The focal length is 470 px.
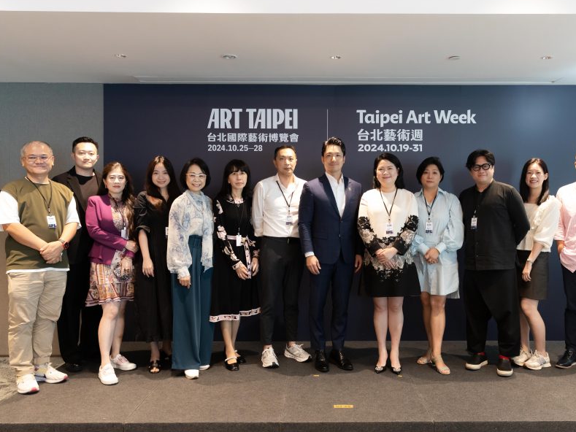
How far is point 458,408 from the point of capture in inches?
118

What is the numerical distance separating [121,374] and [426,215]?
104 inches

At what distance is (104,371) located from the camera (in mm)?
3561

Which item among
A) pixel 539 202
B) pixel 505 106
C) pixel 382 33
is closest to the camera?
pixel 382 33

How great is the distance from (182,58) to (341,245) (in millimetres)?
1937

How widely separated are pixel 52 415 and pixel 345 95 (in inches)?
134

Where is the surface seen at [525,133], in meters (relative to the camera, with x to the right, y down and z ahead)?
(2.24, -0.78, 4.35)

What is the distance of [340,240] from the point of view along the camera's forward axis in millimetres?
3621

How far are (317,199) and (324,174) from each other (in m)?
0.46

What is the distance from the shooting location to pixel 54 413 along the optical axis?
10.0ft

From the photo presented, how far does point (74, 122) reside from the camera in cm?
453

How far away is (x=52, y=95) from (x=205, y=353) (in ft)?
9.28

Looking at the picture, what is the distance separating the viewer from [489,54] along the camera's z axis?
3.53 m

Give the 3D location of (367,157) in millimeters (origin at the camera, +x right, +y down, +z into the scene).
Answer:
(749, -547, 4410)

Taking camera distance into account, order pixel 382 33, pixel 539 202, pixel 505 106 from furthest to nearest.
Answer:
pixel 505 106
pixel 539 202
pixel 382 33

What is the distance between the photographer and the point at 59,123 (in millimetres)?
4526

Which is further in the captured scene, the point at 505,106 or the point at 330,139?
the point at 505,106

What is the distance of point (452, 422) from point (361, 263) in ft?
4.40

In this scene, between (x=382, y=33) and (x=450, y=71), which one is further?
(x=450, y=71)

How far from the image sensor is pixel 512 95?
14.3 ft

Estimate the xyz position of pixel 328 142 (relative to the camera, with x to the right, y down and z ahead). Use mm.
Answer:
(321, -574, 3674)

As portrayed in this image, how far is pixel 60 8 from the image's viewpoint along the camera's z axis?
9.45ft
